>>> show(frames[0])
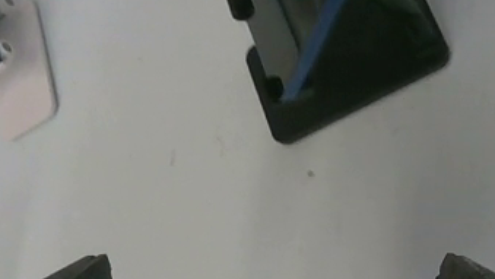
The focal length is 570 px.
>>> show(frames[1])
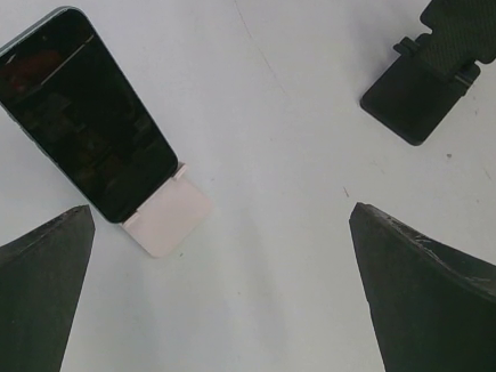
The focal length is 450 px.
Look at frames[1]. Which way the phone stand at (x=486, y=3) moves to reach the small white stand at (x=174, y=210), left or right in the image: left.
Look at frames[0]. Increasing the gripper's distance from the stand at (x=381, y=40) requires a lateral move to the left.
